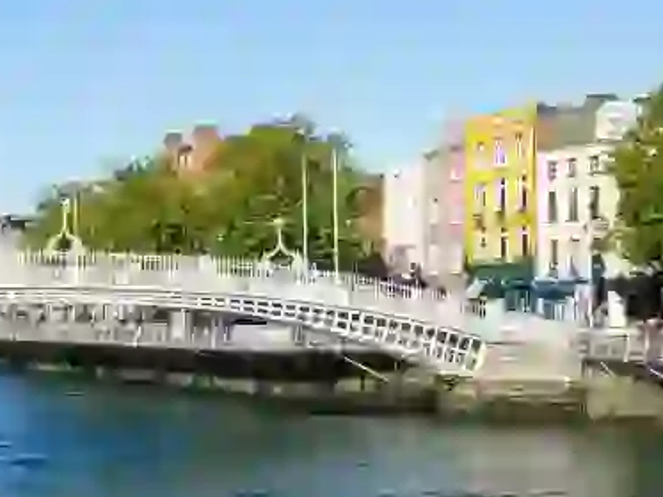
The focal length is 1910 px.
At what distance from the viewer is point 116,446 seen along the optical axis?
47299mm

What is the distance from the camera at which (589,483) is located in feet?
120

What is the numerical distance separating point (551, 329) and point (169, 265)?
1100 cm

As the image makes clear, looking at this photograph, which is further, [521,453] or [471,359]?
[471,359]

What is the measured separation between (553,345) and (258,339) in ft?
73.6

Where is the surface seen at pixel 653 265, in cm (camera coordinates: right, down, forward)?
(1024, 53, 6109)

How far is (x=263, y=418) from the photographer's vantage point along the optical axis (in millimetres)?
56835

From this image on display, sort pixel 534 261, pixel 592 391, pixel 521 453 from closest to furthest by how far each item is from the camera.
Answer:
pixel 521 453, pixel 592 391, pixel 534 261

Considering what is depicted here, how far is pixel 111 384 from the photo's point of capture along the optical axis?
257 ft

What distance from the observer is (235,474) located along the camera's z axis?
40.1m

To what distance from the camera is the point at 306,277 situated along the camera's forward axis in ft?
177

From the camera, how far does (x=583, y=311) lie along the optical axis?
70.7 metres

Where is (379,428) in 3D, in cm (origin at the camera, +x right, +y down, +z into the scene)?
(129, 485, 5187)

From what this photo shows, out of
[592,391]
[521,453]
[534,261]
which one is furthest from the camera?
[534,261]

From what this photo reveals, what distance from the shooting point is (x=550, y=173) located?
257 feet

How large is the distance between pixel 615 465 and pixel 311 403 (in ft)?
78.8

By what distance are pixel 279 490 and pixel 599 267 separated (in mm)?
39275

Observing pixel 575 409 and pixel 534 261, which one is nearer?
pixel 575 409

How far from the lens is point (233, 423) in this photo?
5505cm

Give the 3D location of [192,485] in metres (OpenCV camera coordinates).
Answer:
(-2.75, 4.70, 38.20)

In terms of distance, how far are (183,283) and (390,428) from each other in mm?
6937

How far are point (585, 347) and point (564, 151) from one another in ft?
80.0

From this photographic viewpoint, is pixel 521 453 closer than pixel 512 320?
Yes
